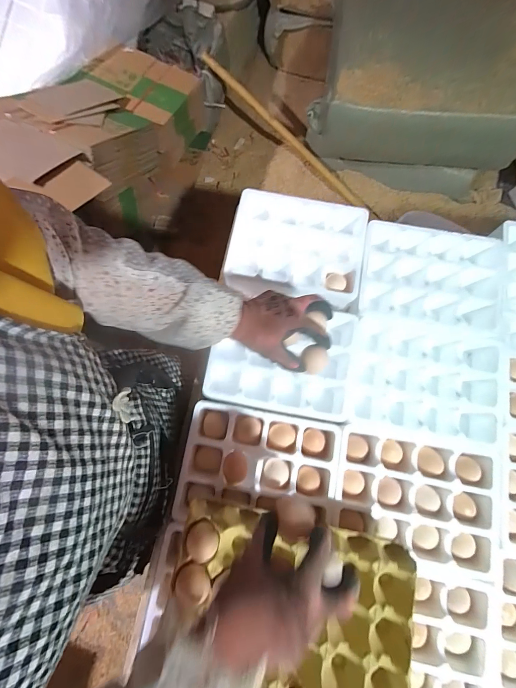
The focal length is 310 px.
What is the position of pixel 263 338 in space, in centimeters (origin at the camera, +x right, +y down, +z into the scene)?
(0.5, -0.5, 38.1)

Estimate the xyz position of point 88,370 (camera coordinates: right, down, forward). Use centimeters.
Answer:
(-14.3, 2.3, 25.3)

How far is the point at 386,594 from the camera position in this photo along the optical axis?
1.265 feet

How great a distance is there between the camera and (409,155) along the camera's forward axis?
131.0 cm

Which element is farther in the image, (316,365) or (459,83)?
(459,83)

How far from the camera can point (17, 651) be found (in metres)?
0.168

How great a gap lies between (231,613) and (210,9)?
1.905m

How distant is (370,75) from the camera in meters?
1.073

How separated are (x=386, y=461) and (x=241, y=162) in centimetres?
150.5

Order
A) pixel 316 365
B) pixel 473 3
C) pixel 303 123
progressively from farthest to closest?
1. pixel 303 123
2. pixel 473 3
3. pixel 316 365

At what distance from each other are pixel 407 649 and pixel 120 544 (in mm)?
355

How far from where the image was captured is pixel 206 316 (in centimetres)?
36.0

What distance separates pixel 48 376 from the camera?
21.0 centimetres

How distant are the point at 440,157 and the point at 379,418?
129.5 cm

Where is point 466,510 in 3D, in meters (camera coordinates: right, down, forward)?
(0.332, 0.268, 0.496)

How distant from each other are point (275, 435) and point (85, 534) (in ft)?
1.087

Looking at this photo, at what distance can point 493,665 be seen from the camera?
0.447m

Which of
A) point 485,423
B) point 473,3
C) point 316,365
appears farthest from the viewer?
point 473,3

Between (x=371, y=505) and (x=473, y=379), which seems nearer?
(x=371, y=505)

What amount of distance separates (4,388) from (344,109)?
1.324 metres

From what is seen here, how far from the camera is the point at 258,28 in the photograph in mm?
1561

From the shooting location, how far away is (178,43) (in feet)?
4.381
